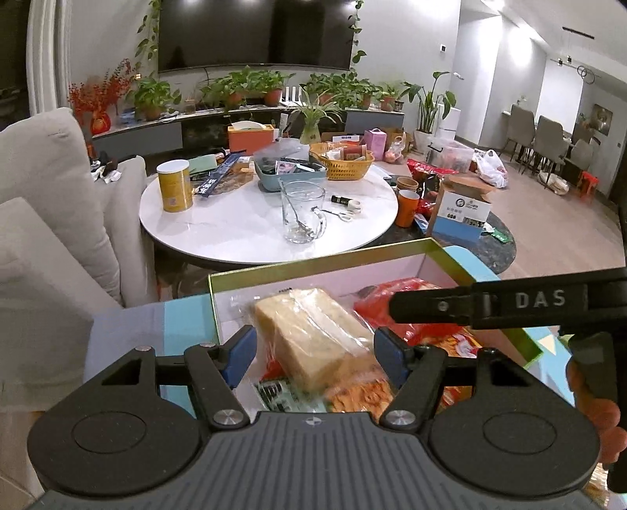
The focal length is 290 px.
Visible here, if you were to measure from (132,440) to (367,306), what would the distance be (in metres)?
0.27

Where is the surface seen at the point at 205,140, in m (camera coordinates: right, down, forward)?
(-0.817, -0.916, 1.967)

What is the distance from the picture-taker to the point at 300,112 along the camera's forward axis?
101.4 centimetres

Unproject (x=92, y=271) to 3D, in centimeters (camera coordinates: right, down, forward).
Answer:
(-35.4, 1.4, 37.3)

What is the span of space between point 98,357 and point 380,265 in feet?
1.16

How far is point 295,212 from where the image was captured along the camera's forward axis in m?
0.58

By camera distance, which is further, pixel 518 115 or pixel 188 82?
pixel 518 115

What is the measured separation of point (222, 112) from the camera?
1.88 meters

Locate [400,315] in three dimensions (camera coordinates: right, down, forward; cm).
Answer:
(4.4, 2.7, 14.4)

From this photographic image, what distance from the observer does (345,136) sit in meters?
2.27

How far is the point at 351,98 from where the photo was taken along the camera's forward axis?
2.25 meters

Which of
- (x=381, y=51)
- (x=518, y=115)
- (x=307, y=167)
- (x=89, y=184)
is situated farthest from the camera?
(x=518, y=115)

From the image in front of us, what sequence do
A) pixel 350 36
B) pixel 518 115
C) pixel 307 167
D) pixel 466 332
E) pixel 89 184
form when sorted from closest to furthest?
pixel 466 332 → pixel 89 184 → pixel 307 167 → pixel 350 36 → pixel 518 115

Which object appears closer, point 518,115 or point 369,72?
point 369,72

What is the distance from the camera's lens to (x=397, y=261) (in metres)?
0.36

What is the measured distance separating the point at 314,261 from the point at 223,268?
12.28 inches

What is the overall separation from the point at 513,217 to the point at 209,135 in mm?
2467

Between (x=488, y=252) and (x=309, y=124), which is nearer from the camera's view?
(x=488, y=252)

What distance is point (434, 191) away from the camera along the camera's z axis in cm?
89.0

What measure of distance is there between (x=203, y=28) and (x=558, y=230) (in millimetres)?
3323

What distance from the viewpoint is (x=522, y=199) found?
2.31 metres

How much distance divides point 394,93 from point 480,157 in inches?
42.24

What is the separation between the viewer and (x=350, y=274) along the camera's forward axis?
1.121 feet
